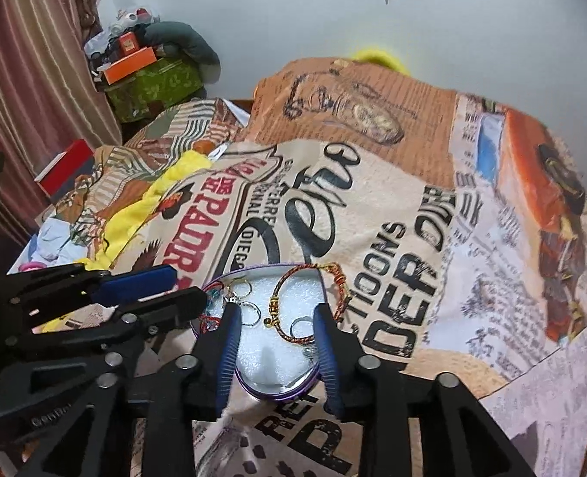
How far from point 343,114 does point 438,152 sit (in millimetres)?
171

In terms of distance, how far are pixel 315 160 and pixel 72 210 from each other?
73.4cm

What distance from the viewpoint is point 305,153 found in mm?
346

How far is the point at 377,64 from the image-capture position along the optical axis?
0.98m

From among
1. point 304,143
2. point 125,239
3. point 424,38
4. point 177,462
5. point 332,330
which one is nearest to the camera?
point 177,462

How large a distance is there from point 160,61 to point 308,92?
3.834ft

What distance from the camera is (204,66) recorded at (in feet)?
4.32

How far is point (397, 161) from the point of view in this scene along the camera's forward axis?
0.34m

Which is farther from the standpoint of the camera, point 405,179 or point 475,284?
point 405,179

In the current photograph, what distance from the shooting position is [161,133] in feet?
2.77

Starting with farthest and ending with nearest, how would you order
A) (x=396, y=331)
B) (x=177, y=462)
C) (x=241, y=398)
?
(x=396, y=331) > (x=241, y=398) > (x=177, y=462)

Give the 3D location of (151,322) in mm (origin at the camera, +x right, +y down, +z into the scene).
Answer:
(-65, 39, 107)

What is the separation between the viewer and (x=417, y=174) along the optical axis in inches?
12.47

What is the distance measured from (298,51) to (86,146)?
107.1 centimetres

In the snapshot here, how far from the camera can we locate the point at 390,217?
0.794 feet

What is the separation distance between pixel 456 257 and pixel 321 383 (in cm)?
17.6

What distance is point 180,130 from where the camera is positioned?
0.84 m

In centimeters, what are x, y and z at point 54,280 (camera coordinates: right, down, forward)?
(-14.7, 2.5, 11.4)

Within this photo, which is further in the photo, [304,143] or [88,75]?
[88,75]

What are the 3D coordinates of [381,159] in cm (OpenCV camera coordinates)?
(11.3, -9.9, 31.7)

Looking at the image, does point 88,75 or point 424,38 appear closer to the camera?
point 424,38

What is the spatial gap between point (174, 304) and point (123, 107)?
1648 mm

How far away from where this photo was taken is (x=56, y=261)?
0.49m
